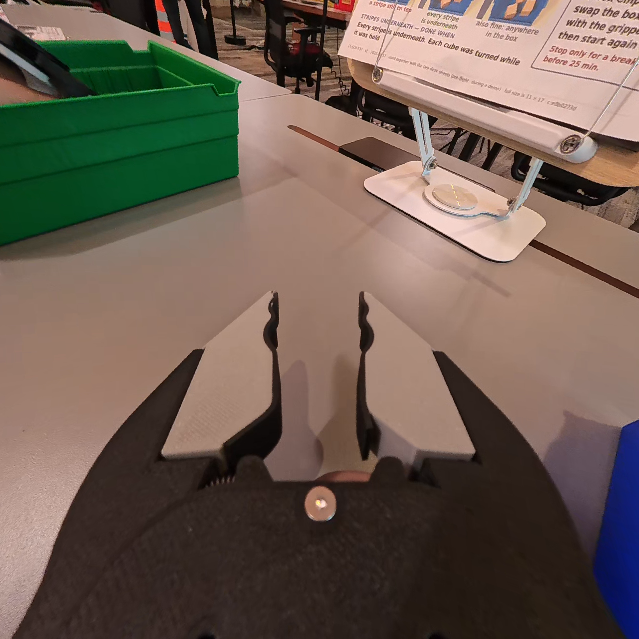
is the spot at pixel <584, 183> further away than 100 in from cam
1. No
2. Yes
1. No
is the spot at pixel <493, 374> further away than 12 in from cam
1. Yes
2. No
2. No
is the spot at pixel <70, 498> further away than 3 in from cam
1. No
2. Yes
2. Yes
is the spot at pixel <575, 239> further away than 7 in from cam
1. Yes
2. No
1. Yes
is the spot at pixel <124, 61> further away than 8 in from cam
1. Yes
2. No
1. Yes
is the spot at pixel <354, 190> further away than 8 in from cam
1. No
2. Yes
2. Yes
